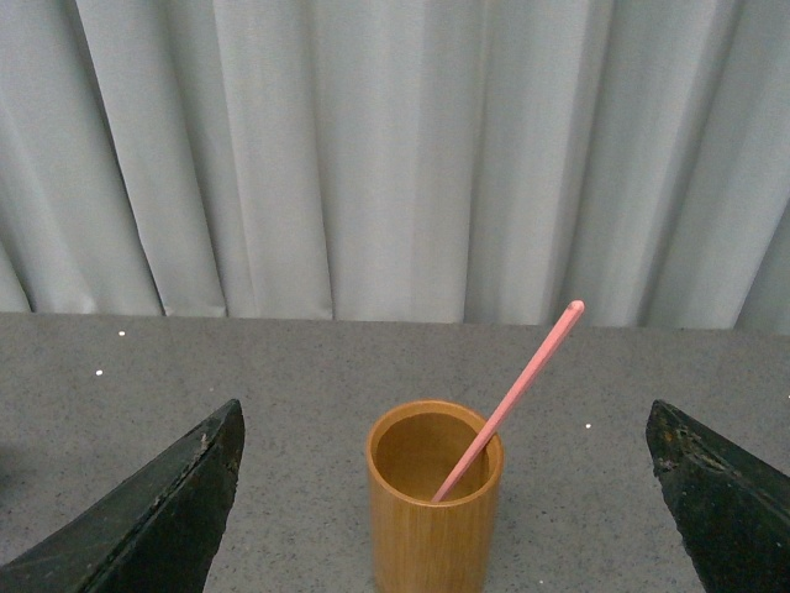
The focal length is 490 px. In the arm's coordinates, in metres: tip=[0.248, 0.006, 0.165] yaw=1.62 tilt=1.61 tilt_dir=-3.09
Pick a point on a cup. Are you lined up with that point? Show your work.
Cup: at (432, 546)
Where the gripper would land, going straight down: below the image
Gap right in the image: about 0.007 m
Gap up in the image: about 0.101 m
Image right, in the arm's axes = (cos(yaw), sin(yaw)) = (cos(1.62), sin(1.62)) = (-0.049, 0.999)
Image up, in the arm's axes = (-sin(yaw), cos(yaw)) = (-0.999, -0.049)
Move = gap right * image right + gap up * image up = 0.007 * (-0.049, 0.999) + 0.101 * (-0.999, -0.049) = (-0.101, 0.002) m
Target = tip + move = (0.248, 0.006) + (-0.101, 0.002) = (0.147, 0.008) m
Distance to move = sqrt((-0.101)^2 + 0.002^2) = 0.101 m
Lined up (within 0.02 m)? 0.101 >= 0.02, so no
